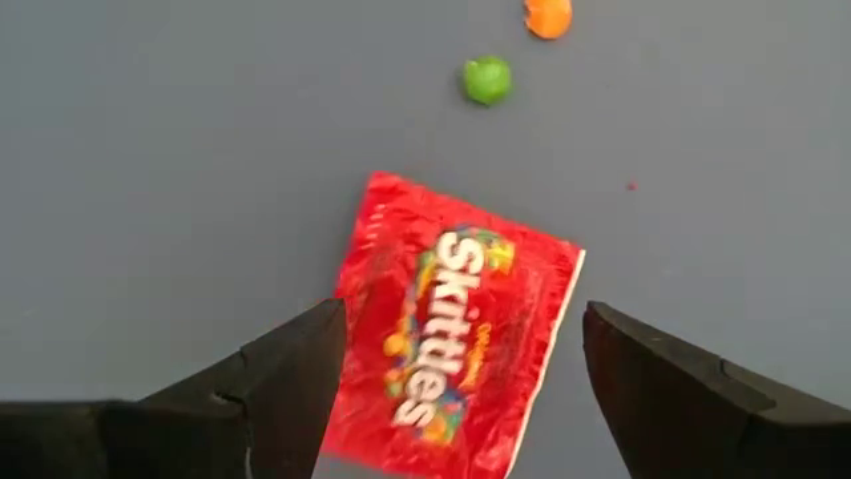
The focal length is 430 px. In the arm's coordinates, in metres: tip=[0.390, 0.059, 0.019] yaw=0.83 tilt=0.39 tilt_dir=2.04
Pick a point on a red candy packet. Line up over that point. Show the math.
Red candy packet: at (459, 280)
Going straight down, the gripper lands at: (456, 304)
Error right in the image ≈ 0.001 m
Error up in the image ≈ 0.008 m
Image right, in the arm's axes = (cos(yaw), sin(yaw)) = (cos(0.83), sin(0.83)) = (0.675, 0.738)
Image up, in the arm's axes = (-sin(yaw), cos(yaw)) = (-0.738, 0.675)
Move = error right × image right + error up × image up = 0.001 × (0.675, 0.738) + 0.008 × (-0.738, 0.675) = (-0.005, 0.006) m
Target = tip + move = (0.390, 0.059) + (-0.005, 0.006) = (0.385, 0.065) m
Distance to move = √((-0.005)² + 0.006²) = 0.008 m
Lined up already (within 0.02 m)? 0.008 < 0.02, so yes
